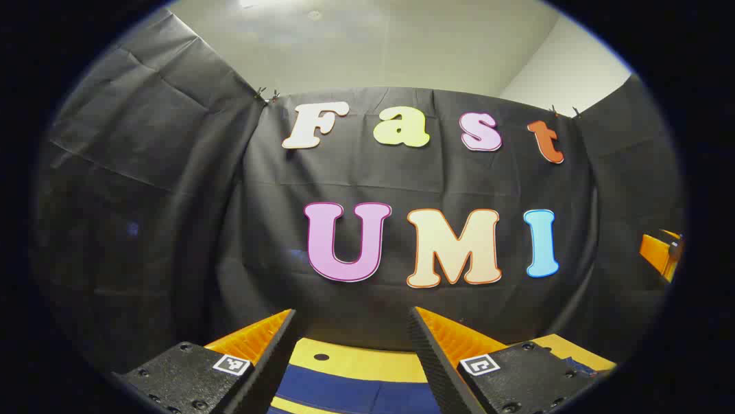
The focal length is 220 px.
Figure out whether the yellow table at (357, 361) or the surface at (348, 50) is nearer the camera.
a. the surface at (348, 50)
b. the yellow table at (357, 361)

b

